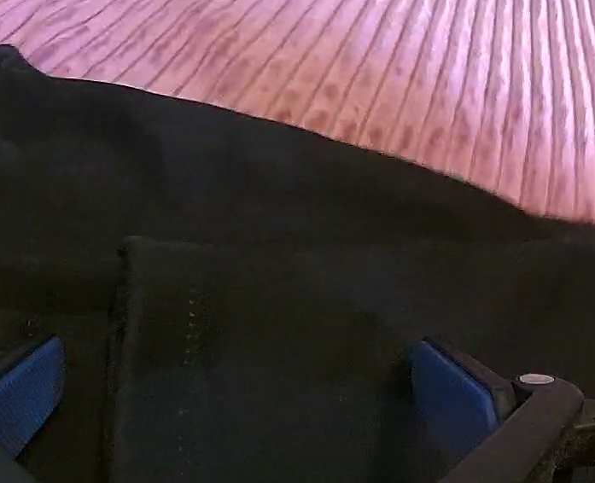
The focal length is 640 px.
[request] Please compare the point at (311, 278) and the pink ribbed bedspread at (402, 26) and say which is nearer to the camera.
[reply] Pretty sure it's the point at (311, 278).
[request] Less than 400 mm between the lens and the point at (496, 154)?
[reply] Yes
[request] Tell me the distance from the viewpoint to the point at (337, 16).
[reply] About 311 mm.
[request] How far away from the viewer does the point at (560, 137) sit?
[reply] Around 276 mm.
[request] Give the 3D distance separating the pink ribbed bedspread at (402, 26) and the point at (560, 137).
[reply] I'd say 102 mm.
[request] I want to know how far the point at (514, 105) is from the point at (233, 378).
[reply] Roughly 202 mm.
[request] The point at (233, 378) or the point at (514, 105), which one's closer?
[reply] That's the point at (233, 378).
